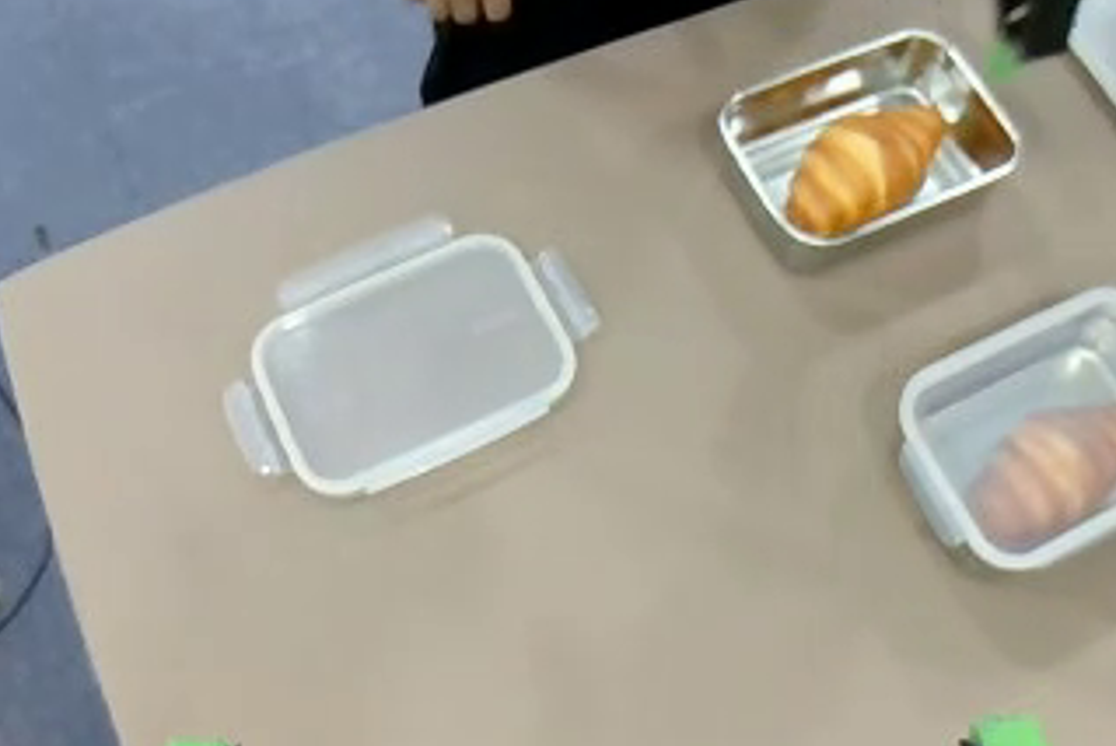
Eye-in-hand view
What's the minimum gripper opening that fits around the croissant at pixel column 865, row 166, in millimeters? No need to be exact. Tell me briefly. Looks like 69mm.
